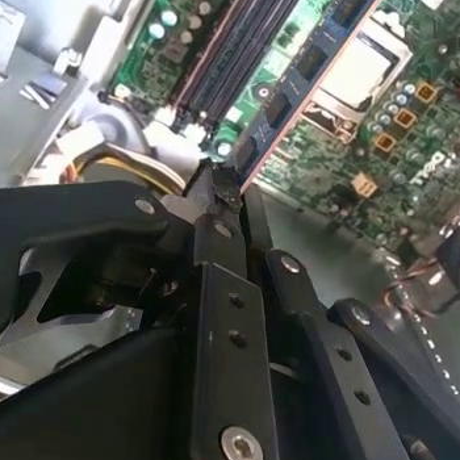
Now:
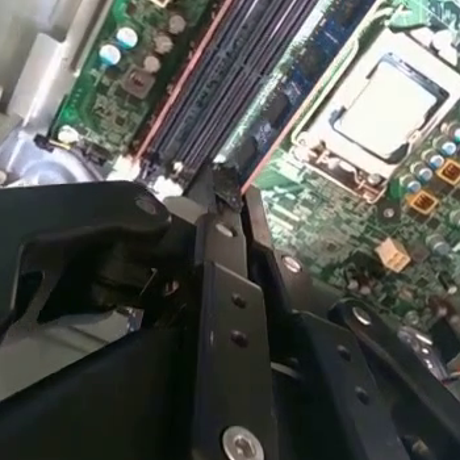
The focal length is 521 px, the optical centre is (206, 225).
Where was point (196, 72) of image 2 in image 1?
[217, 43]
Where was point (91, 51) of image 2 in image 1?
[141, 30]
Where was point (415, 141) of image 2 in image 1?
[377, 94]
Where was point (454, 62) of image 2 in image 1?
[402, 35]
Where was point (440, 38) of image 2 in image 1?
[391, 18]
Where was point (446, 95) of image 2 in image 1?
[397, 59]
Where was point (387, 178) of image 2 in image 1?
[357, 123]
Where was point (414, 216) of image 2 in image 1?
[379, 154]
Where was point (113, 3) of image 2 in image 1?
out of view
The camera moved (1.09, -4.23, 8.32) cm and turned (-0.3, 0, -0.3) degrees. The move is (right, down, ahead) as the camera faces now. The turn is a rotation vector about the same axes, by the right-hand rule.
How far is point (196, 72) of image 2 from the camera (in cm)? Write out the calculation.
Match in image 1: (217, 43)
Lens distortion: small
Without the rotation = (217, 43) rotated by (0.3, 0, 0.3) degrees = (218, 40)
Parallax in y = 40 - 72 = -32 px
Pixels from centre = 40 - 225 = -185 px
Depth = (focal length × move down - pixels from centre × move ahead) / parallax = (521 × (-4.23) - (-185) × 8.32) / (-32) = (-2203.83 - (-1539.2)) / (-32) = -664.63 / (-32) = 20.8 cm
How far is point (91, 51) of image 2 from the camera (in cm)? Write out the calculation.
Match in image 1: (141, 30)
Lens distortion: small
Without the rotation = (141, 30) rotated by (0.3, 0, 0.3) degrees = (142, 27)
Parallax in x = 142 - 91 = 51 px
Pixels from centre = 142 - 206 = -64 px
Depth = (focal length × move right - pixels from centre × move ahead) / parallax = (521 × 1.09 - (-64) × 8.32) / 51 = (567.89 - (-532.48)) / 51 = 1100.37 / 51 = 21.6 cm
